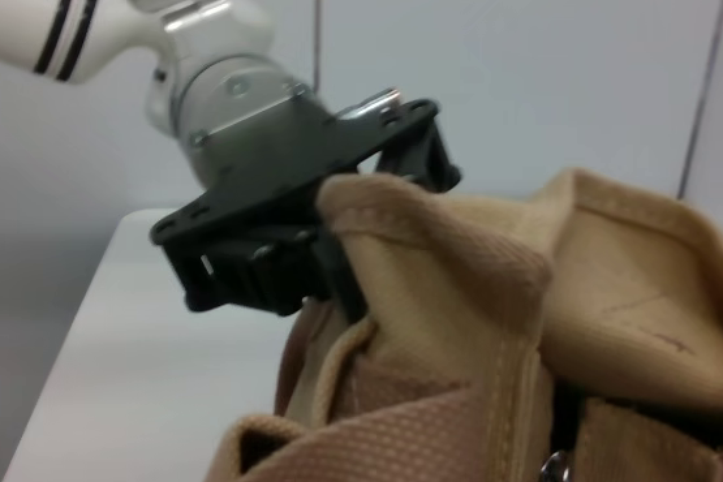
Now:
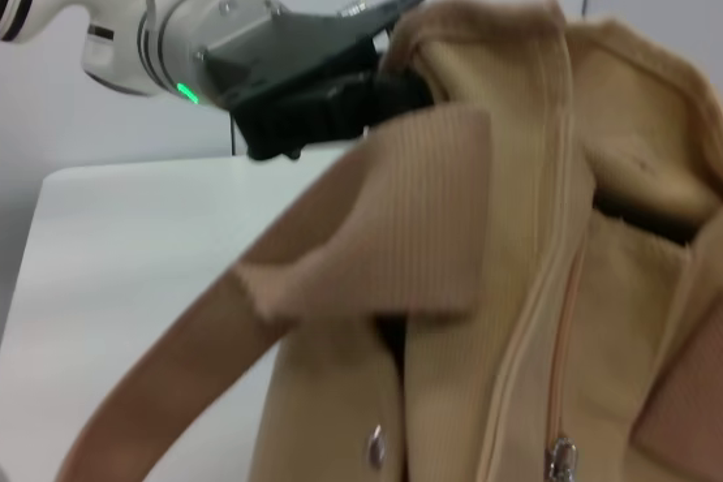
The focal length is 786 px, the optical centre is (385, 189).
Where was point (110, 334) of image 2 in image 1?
[148, 403]
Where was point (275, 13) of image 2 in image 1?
[296, 94]
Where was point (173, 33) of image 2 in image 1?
[188, 105]
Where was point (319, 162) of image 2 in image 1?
hidden
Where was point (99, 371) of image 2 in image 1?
[128, 447]
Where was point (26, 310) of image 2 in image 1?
[70, 366]
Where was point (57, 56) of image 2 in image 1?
[142, 96]
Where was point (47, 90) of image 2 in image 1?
[130, 130]
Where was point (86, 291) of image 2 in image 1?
[134, 349]
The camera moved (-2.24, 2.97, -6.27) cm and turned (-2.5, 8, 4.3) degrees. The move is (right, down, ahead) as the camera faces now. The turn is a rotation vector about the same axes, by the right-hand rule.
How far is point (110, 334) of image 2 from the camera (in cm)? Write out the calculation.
Match in image 1: (148, 403)
Lens distortion: small
Without the rotation = (148, 403) rotated by (2.5, -8, -4.3) degrees = (42, 399)
Disparity in x = 42 - 110 = -68 px
Pixels from centre = 42 - 385 = -343 px
Depth = (focal length × move right - pixels from centre × move ahead) / disparity = (786 × (-2.24) - (-343) × (-6.27)) / (-68) = (-1760.64 - 2150.61) / (-68) = -3911.25 / (-68) = 57.5 cm
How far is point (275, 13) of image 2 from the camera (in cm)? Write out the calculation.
Match in image 1: (296, 94)
Lens distortion: small
Without the rotation = (296, 94) rotated by (2.5, -8, -4.3) degrees = (173, 67)
Disparity in x = 173 - 275 = -102 px
Pixels from centre = 173 - 385 = -212 px
Depth = (focal length × move right - pixels from centre × move ahead) / disparity = (786 × (-2.24) - (-212) × (-6.27)) / (-102) = (-1760.64 - 1329.24) / (-102) = -3089.88 / (-102) = 30.3 cm
